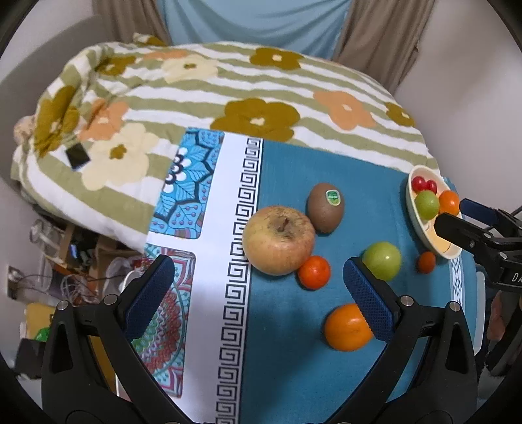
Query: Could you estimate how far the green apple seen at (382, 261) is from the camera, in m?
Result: 0.196m
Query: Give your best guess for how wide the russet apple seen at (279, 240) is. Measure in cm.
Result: 7.0cm
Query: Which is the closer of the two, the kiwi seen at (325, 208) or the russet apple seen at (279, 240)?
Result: the russet apple
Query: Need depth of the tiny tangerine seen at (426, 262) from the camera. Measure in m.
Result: 0.222m
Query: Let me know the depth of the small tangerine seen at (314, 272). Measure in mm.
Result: 197mm
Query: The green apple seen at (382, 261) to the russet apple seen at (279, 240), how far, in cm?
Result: 13.4cm
